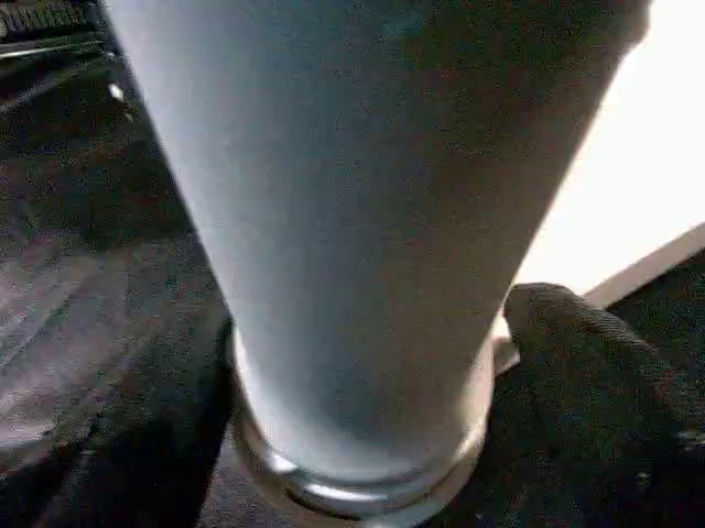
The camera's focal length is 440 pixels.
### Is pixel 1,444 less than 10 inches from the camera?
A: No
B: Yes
B: Yes

